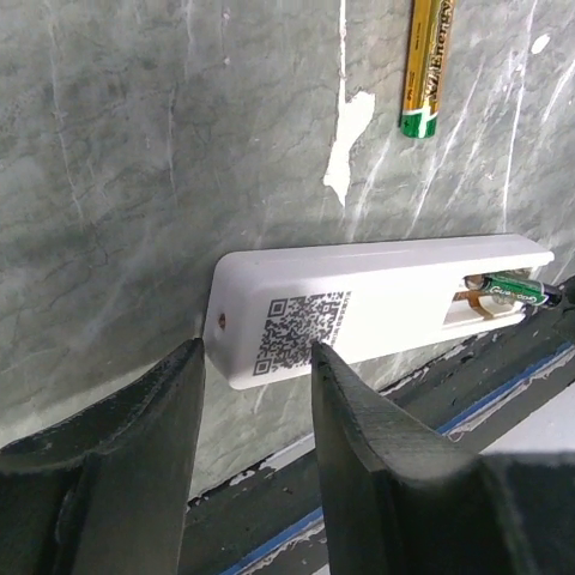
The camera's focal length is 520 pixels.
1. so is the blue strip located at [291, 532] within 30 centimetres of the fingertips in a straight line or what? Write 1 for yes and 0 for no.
1
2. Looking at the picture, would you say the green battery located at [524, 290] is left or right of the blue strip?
right
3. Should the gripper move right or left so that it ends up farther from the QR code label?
left
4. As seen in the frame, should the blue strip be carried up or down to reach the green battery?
up
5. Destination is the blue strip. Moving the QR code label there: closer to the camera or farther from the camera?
farther
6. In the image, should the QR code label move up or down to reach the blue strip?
down
